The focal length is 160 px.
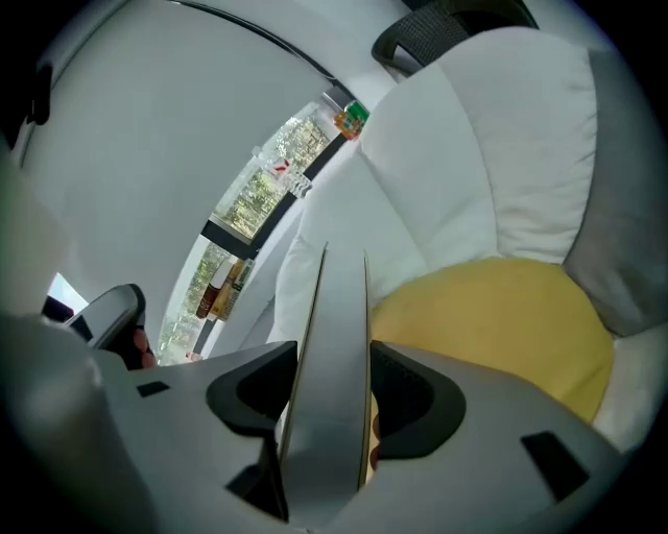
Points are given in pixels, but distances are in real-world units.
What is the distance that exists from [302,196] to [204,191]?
0.42m

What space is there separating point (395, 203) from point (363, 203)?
0.06 metres

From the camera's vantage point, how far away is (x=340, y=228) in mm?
344

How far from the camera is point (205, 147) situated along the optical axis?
439 millimetres

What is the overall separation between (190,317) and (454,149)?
1.41 meters

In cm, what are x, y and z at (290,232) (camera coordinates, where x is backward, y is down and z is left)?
(-45.1, -9.7, 11.9)

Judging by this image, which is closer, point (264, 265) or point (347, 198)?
point (347, 198)

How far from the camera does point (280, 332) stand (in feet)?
1.04

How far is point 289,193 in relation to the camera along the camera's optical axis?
686 mm

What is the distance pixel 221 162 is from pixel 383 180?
2.064ft

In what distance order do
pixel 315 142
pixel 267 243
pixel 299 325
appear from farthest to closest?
pixel 315 142 > pixel 267 243 > pixel 299 325

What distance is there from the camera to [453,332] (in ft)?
0.56

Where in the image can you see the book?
(331, 374)

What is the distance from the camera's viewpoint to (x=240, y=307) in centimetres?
47.5

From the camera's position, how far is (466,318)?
16.8 cm

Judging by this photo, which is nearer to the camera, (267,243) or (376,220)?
(376,220)

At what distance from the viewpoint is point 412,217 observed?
26.1 cm

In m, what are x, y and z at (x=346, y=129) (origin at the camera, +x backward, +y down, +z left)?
(-0.470, -0.495, -0.054)
